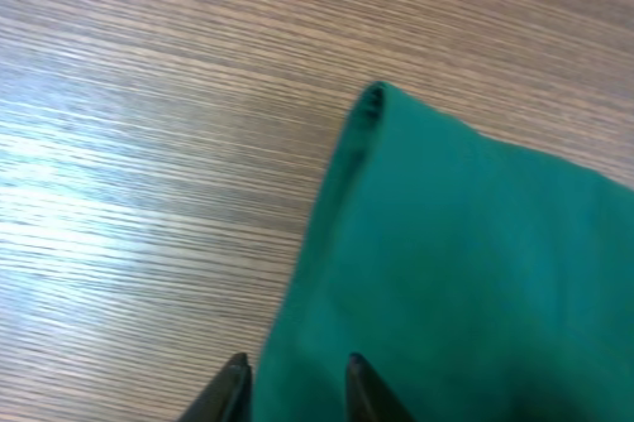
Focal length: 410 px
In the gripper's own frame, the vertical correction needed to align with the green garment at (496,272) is 2.8 centimeters down.
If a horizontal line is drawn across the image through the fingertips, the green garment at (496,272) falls above it.
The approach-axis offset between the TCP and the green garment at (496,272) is 8.9 centimeters.
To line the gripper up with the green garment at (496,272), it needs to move 9.0 centimeters to the right.
